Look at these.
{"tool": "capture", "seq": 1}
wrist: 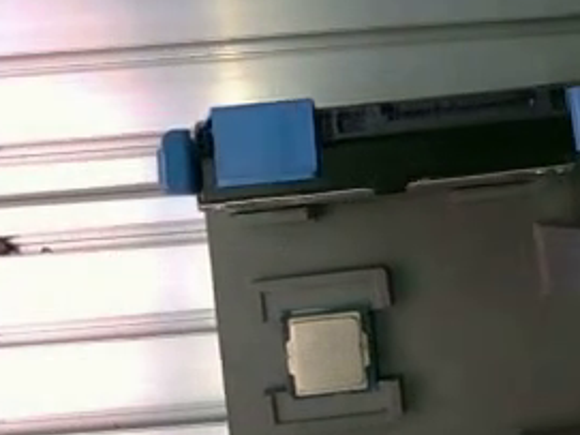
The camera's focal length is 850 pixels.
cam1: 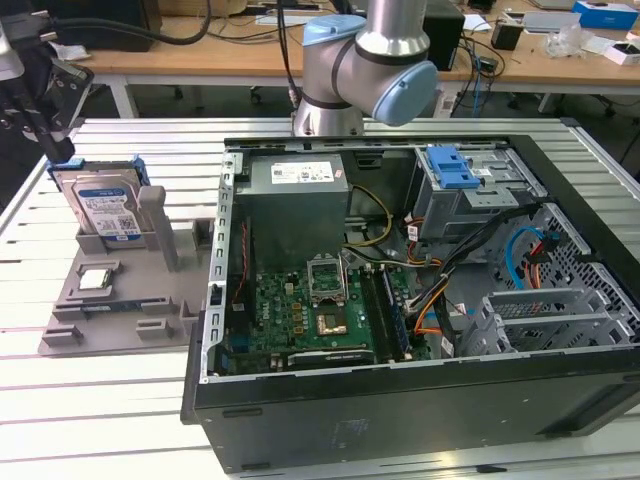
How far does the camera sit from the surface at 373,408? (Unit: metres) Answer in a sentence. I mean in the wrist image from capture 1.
I'd estimate 0.362m.
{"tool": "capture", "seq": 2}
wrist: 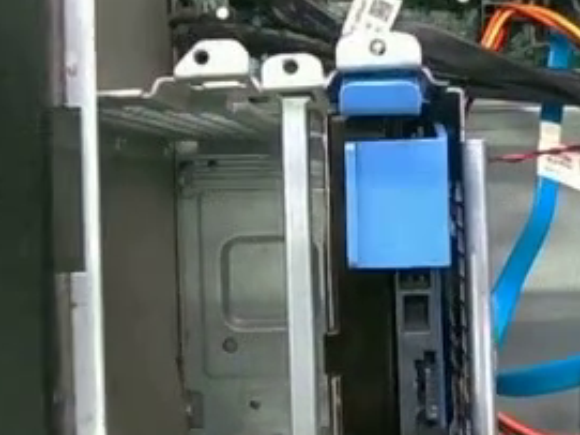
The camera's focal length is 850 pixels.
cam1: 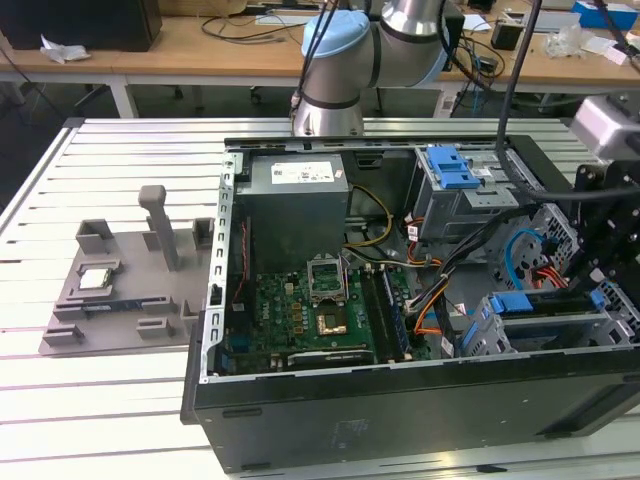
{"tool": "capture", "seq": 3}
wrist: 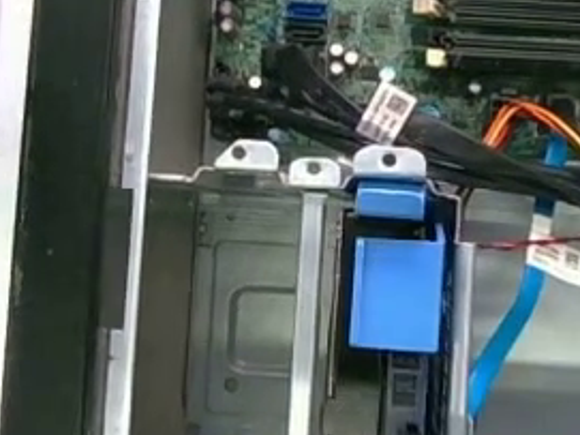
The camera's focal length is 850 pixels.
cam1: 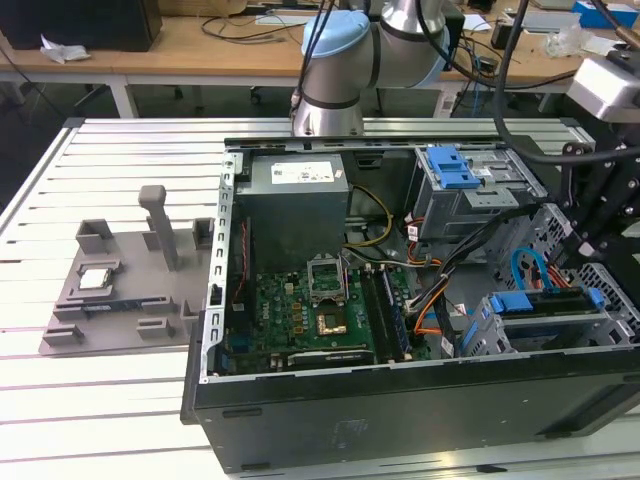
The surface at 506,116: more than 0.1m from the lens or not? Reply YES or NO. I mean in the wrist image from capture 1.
YES
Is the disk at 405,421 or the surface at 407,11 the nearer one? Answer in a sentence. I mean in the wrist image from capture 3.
The disk at 405,421 is closer to the camera.
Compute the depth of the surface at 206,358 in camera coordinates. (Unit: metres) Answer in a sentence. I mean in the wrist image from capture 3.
I'd say 0.363m.
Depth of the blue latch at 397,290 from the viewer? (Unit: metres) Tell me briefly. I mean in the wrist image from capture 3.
0.201m, roughly.
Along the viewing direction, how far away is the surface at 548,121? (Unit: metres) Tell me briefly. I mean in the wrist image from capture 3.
Around 0.295m.
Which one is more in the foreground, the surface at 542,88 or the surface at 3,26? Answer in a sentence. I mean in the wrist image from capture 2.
I'd say the surface at 3,26.
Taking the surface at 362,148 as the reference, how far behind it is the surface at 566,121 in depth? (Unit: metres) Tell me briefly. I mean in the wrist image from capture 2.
Something like 0.098m.
